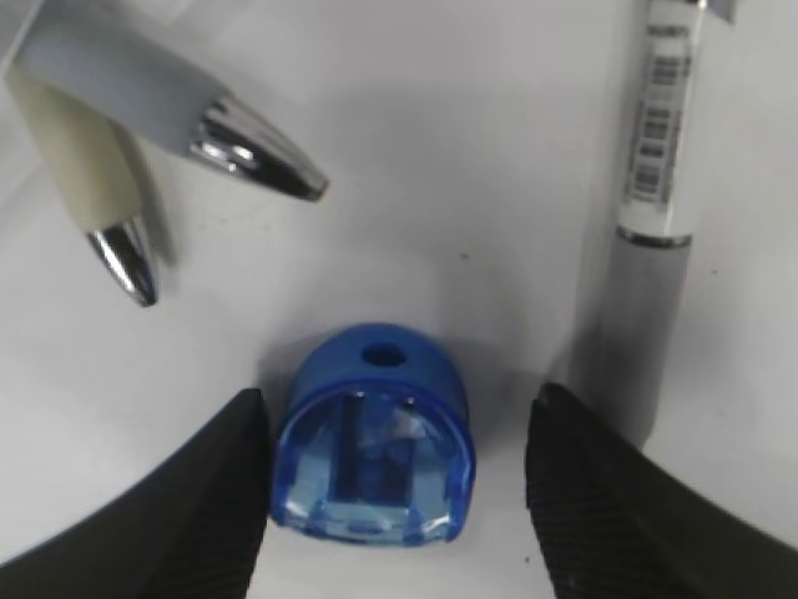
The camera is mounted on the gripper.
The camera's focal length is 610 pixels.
In the eye-in-hand camera, the up/down gap between the gripper's aim and the grey pen located at [650, 250] is 37 millimeters up.
With respect to the fingers, the grey pen located at [650, 250] is located on the right.
Compared with the fingertips, the blue pencil sharpener located at [373, 436] sits off to the side by 4 millimeters left.
